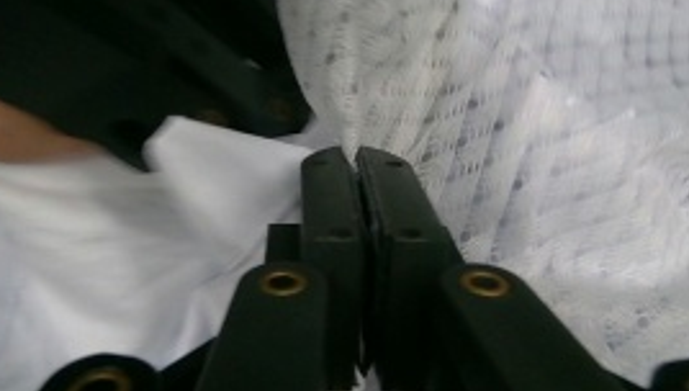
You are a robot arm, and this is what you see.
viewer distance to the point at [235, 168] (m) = 0.136
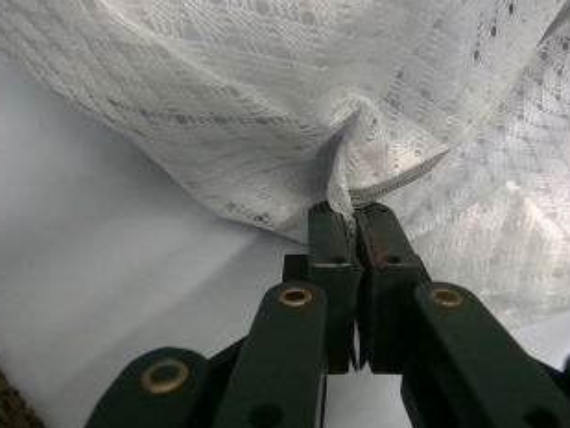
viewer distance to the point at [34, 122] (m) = 0.115
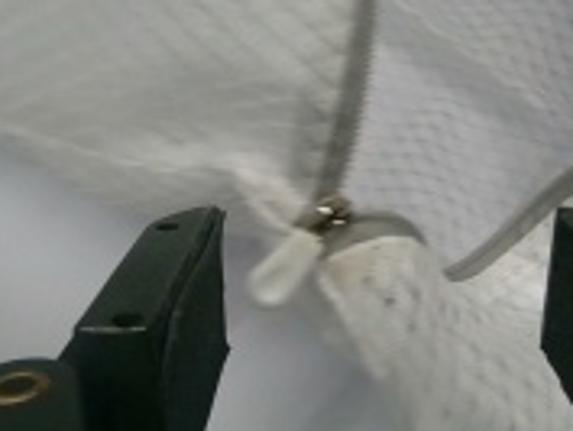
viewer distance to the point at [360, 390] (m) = 0.201
